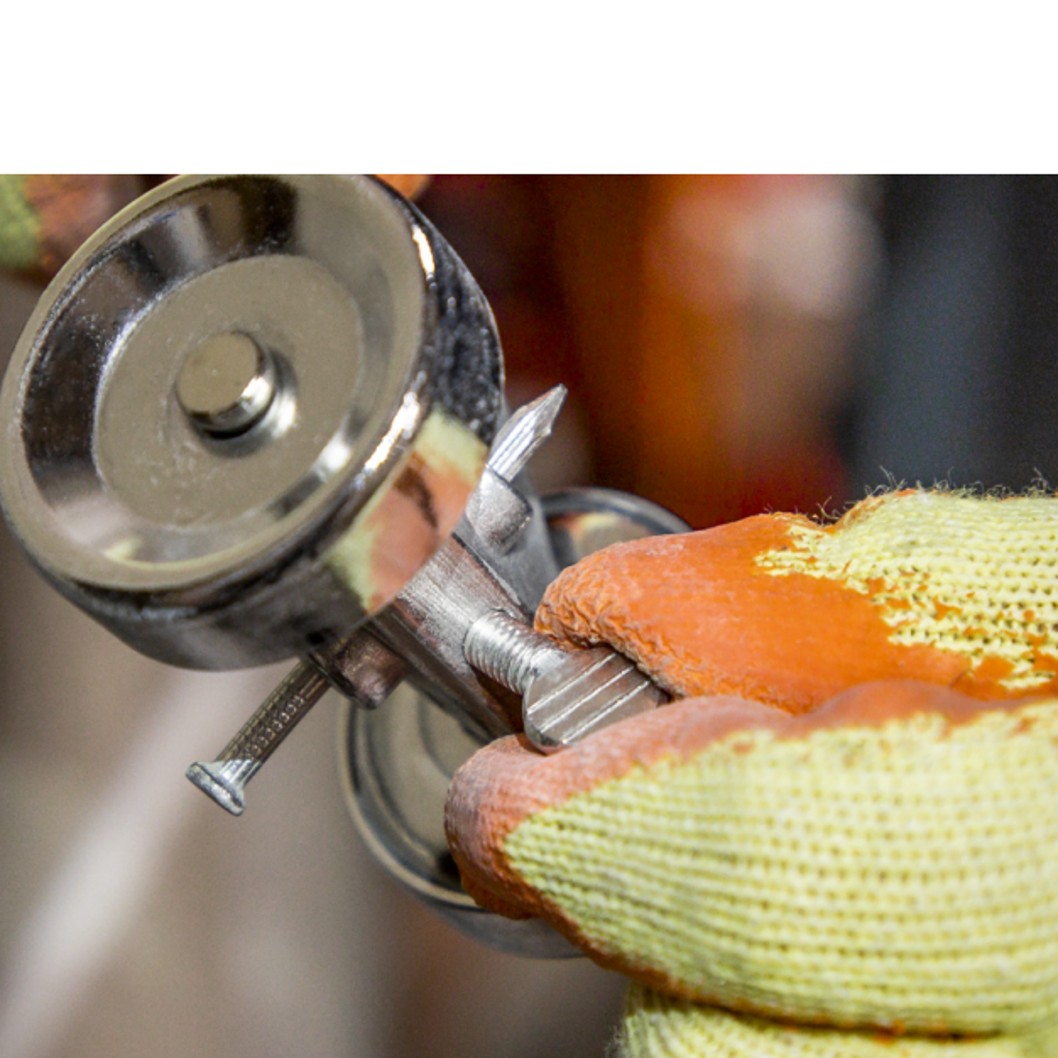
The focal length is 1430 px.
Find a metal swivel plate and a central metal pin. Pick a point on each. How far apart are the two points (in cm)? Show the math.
Metal swivel plate: pixel (247, 414), depth ≈ 15.4 cm
Central metal pin: pixel (227, 386), depth ≈ 15.4 cm
Difference in the image plane ≈ 0.4 cm
Depth difference = 15.4 - 15.4 = 0.0 cm
Total distance = √(difference in the image plane² + depth difference²) = √(0.4² + 0.0²) = 0.4 cm
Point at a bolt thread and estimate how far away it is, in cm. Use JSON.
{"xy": [509, 651], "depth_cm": 17.5}
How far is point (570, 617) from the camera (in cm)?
18.0
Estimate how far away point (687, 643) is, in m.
0.173
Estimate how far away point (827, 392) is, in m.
0.257
